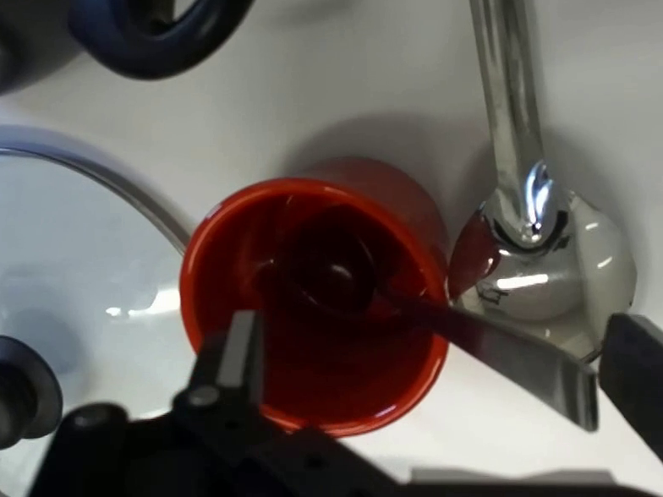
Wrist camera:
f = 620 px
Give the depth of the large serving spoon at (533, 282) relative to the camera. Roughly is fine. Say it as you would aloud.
twenty-five centimetres
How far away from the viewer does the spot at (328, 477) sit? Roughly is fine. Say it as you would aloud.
nine centimetres
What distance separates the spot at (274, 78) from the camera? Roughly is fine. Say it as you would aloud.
twenty-seven centimetres
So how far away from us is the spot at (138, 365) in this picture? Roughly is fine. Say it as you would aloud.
thirty-three centimetres
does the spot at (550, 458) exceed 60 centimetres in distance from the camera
no
